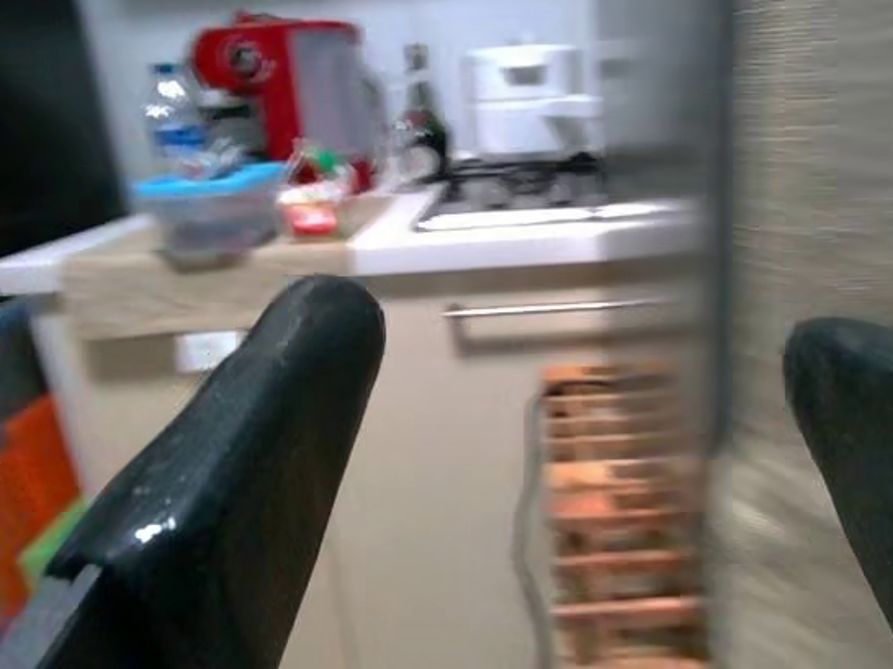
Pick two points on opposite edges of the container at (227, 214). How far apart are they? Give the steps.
Actual size: about 12.8 cm
Endpoints: (157, 225), (275, 208)
Apparent size = sqrt((275 - 157)^2 + (225 - 208)^2) = 119 px
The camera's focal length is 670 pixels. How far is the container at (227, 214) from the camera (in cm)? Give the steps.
Distance = focal length * actual size / apparent size = 670 * 12.8 / 119 = 72.1 cm
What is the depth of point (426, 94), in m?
1.08
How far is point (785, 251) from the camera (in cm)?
23.8
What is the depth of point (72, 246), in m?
0.80
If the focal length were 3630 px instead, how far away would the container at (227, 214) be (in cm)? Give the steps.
Distance = focal length * actual size / apparent size = 3630 * 12.8 / 119 = 390.5 cm
